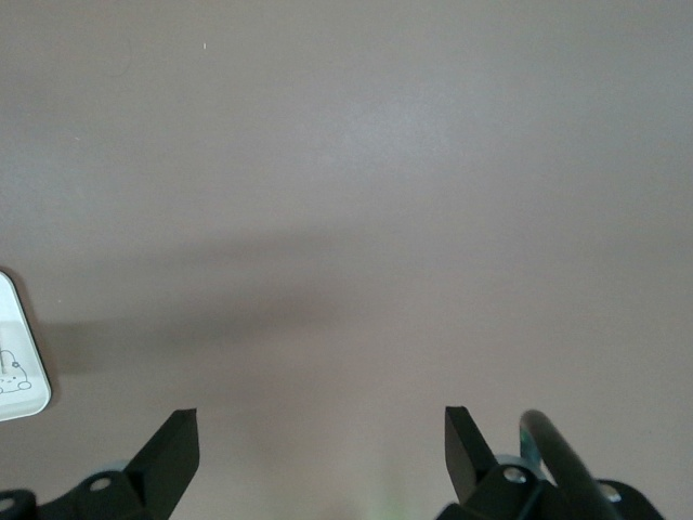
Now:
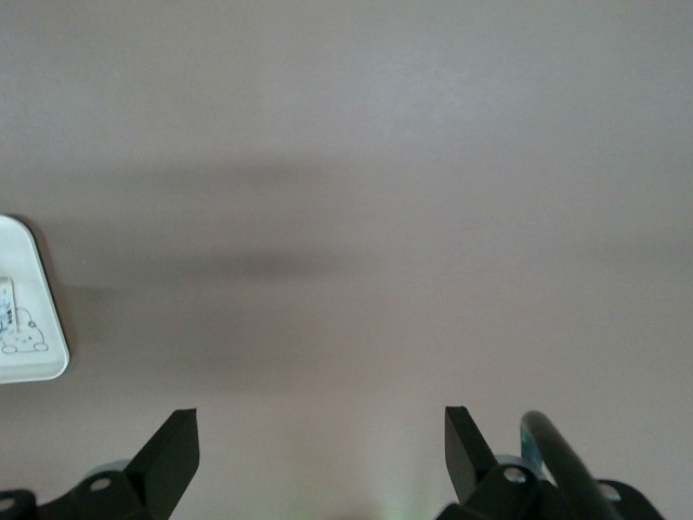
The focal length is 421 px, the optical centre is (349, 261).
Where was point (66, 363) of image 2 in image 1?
[48, 398]
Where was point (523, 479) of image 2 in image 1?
on the gripper
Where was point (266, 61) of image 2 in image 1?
[198, 112]
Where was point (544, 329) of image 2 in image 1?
[477, 315]
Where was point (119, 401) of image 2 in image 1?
[100, 429]
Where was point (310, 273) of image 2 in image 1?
[258, 288]
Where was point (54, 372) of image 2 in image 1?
[37, 407]
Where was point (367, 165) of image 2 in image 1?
[294, 187]
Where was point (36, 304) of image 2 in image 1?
[18, 345]
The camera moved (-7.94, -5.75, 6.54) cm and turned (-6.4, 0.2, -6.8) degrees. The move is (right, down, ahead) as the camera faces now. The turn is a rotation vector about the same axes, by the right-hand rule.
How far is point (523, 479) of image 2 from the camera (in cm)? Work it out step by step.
In image 1: it moves with the camera, so can't triangulate
Depth: about 10.4 cm
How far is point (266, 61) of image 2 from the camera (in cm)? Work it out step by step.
In image 1: (198, 112)
Lens distortion: small
With the camera's turn undone = (198, 112) rotated by (6.4, -0.2, 6.8) degrees = (211, 38)
Disparity in x = 211 - 266 = -55 px
Pixels from centre = 211 - 349 = -138 px
Depth = (focal length * move right - pixels from centre * move ahead) / disparity = (421 * (-7.94) - (-138) * 6.54) / (-55) = (-3342.74 - (-902.52)) / (-55) = -2440.22 / (-55) = 44.4 cm
